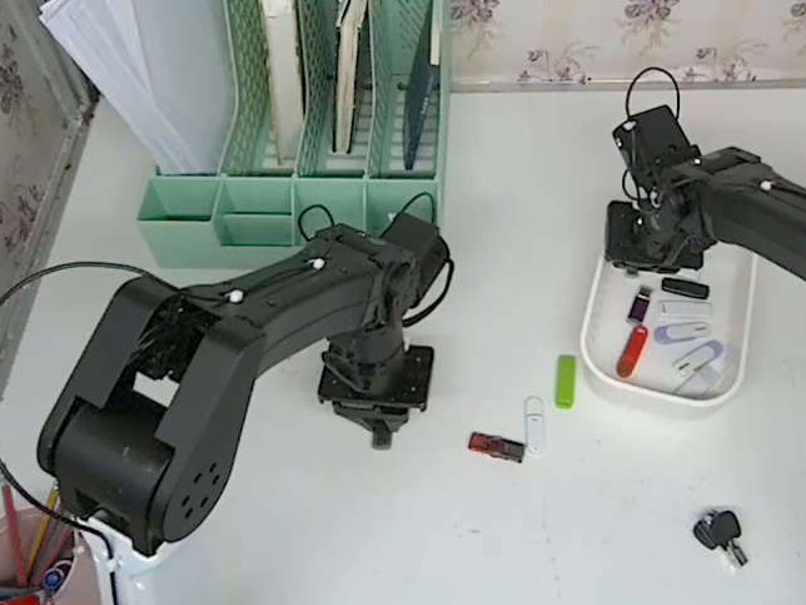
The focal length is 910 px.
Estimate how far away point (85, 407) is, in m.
0.52
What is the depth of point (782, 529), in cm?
86.2
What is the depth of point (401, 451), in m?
0.91
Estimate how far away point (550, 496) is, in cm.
89.1
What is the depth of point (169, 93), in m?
1.00
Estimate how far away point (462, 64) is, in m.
1.25
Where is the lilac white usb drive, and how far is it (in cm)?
(711, 353), 97.1 cm
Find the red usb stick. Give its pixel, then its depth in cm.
(627, 362), 96.0 cm
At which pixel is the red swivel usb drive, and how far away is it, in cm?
(506, 449), 90.5 cm
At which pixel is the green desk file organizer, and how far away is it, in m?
(333, 44), 1.016 m
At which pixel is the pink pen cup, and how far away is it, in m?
(30, 584), 0.773 m
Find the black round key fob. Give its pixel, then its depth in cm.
(719, 530), 83.0 cm
